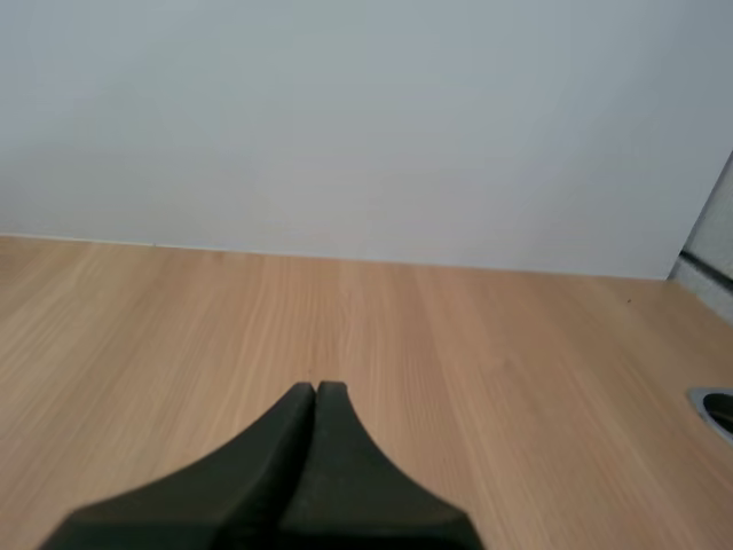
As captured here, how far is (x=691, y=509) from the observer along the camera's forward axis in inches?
10.84

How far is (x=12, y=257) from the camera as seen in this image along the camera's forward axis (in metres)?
0.431

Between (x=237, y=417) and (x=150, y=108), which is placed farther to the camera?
(x=150, y=108)

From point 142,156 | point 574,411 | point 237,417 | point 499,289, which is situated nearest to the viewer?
point 237,417

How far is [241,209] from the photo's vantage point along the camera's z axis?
46.4 centimetres

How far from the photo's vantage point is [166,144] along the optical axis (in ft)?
1.399

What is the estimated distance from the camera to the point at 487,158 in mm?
452

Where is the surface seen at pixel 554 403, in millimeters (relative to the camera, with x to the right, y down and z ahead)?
(144, 96, 342)

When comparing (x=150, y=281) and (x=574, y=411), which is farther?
(x=150, y=281)

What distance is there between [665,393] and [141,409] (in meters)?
0.406

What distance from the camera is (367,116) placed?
0.423 metres

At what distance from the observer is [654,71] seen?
1.379 ft

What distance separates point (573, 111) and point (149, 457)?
0.462 metres

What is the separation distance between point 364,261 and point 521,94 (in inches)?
9.13

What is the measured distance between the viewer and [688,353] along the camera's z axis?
0.418 metres

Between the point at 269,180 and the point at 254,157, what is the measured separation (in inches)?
1.05

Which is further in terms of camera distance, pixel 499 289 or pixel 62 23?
pixel 499 289

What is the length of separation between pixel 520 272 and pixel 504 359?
6.70 inches

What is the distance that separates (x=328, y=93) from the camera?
0.410m

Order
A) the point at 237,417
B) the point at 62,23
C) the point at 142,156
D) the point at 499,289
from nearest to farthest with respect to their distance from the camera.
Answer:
1. the point at 237,417
2. the point at 62,23
3. the point at 142,156
4. the point at 499,289

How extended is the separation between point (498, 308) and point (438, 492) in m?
0.227

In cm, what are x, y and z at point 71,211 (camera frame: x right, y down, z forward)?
(-30.9, -7.1, 45.7)

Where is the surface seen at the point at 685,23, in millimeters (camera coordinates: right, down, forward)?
(288, -234, 402)
